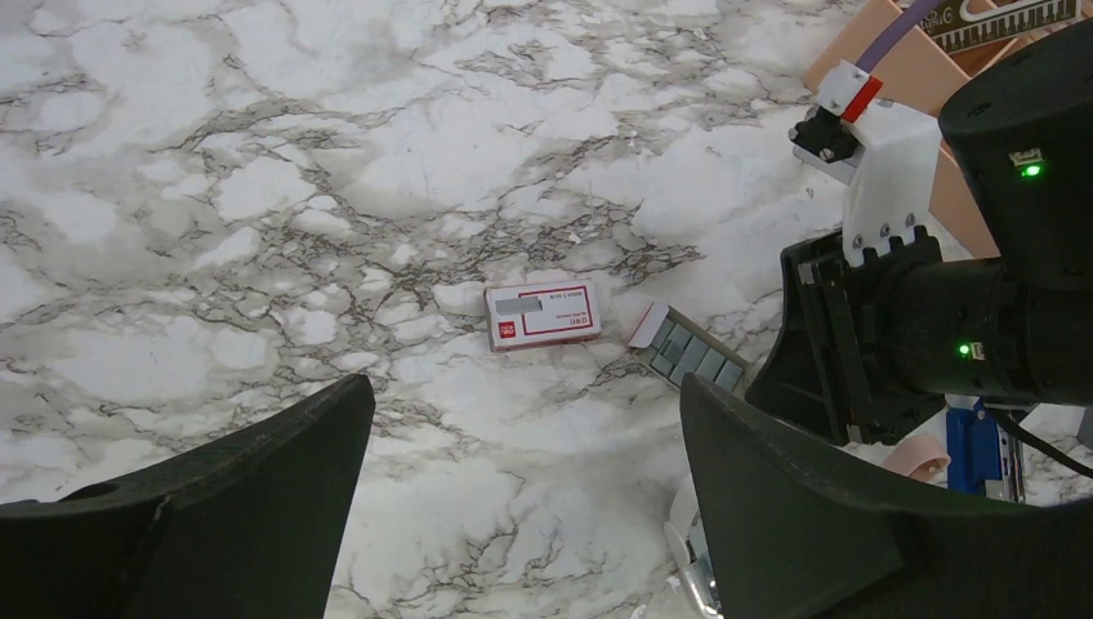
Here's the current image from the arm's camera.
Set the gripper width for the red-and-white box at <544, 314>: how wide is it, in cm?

3.6 centimeters

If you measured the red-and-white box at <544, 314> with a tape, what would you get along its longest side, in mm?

68 millimeters

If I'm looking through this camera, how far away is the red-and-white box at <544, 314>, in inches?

13.5 inches

